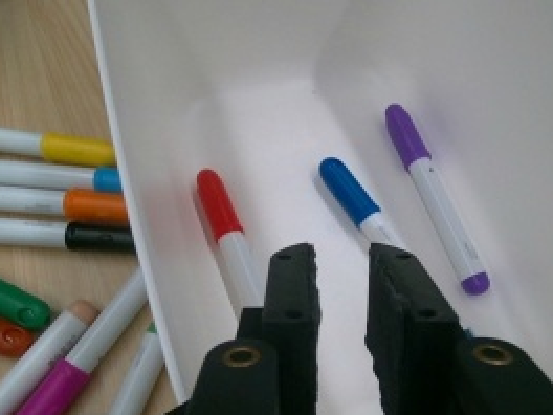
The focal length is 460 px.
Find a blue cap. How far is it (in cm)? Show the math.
Location: (344, 187)
Endpoints: (325, 160), (368, 217)
Size in the image = sqrt((368 - 325)**2 + (217 - 160)**2) = 71 px
Real size ~ 4.5 cm
Distance from the camera = focal length * real size / size in the image = 460 * 4.5 / 71 = 29.2 cm
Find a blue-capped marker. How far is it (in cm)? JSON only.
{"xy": [363, 212], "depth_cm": 26.8}
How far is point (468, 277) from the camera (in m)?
0.260
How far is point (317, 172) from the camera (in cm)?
29.0
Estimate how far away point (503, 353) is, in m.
0.070
